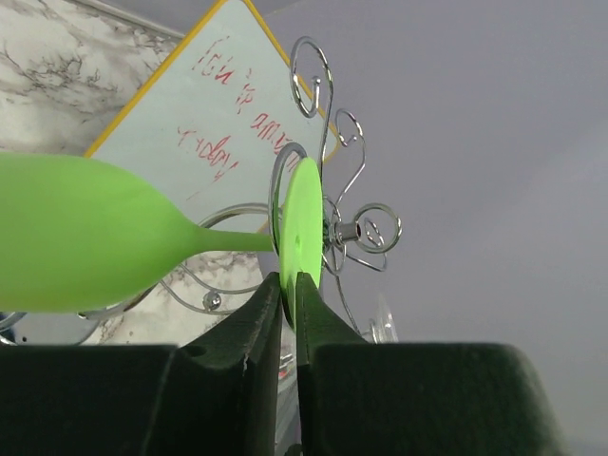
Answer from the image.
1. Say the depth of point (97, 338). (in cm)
43.3 cm
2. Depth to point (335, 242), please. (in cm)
26.2 cm
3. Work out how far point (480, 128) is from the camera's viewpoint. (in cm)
66.8 cm
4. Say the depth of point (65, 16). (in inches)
18.4 in
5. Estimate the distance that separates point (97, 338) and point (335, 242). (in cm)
33.7 cm
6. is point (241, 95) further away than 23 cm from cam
yes
